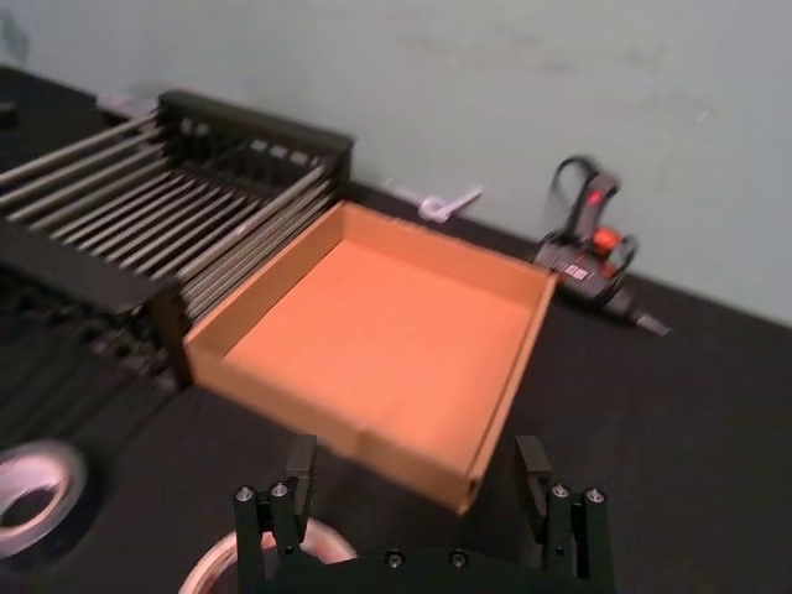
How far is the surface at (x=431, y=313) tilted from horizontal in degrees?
About 1°.
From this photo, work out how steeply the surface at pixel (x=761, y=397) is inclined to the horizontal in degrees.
About 0°.
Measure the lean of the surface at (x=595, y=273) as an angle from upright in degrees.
About 55°.
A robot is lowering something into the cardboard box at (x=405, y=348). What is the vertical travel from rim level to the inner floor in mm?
About 37 mm.
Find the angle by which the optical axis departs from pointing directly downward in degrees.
About 48°.
